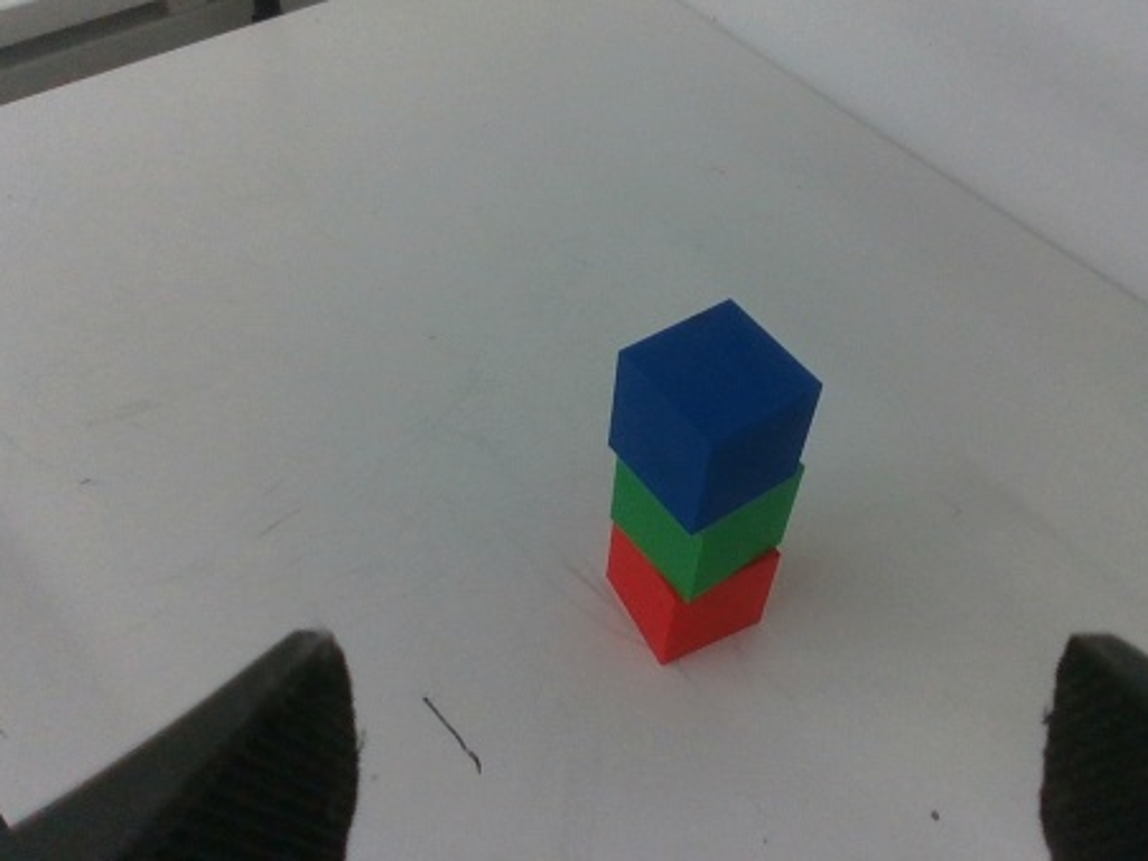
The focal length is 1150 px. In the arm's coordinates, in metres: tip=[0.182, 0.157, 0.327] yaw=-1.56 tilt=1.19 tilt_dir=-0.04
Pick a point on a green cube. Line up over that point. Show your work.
Green cube: pixel (701, 556)
Where the gripper would land: below the picture
Offset right in the picture: about 0.039 m
Offset up in the picture: about 0.211 m
Picture right, in the arm's axes = (cos(yaw), sin(yaw)) = (cos(-1.56), sin(-1.56)) = (0.011, -1.000)
Picture up, in the arm's axes = (-sin(yaw), cos(yaw)) = (1.000, 0.011)
Move = offset right * picture right + offset up * picture up = 0.039 * (0.011, -1.000) + 0.211 * (1.000, 0.011) = (0.211, -0.037) m
Goal = tip + move = (0.182, 0.157) + (0.211, -0.037) = (0.393, 0.120) m
Distance to move = sqrt(0.211^2 + (-0.037)^2) = 0.214 m
Lined up before moving (within 0.02 m)? 0.214 >= 0.02, so no
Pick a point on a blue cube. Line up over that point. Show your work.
Blue cube: pixel (716, 393)
Where the gripper would land: below the picture
Offset right in the picture: about 0.034 m
Offset up in the picture: about 0.222 m
Picture right, in the arm's axes = (cos(yaw), sin(yaw)) = (cos(-1.56), sin(-1.56)) = (0.011, -1.000)
Picture up, in the arm's axes = (-sin(yaw), cos(yaw)) = (1.000, 0.011)
Move = offset right * picture right + offset up * picture up = 0.034 * (0.011, -1.000) + 0.222 * (1.000, 0.011) = (0.222, -0.032) m
Goal = tip + move = (0.182, 0.157) + (0.222, -0.032) = (0.404, 0.125) m
Distance to move = sqrt(0.222^2 + (-0.032)^2) = 0.224 m
Lined up before moving (within 0.02 m)? 0.224 >= 0.02, so no
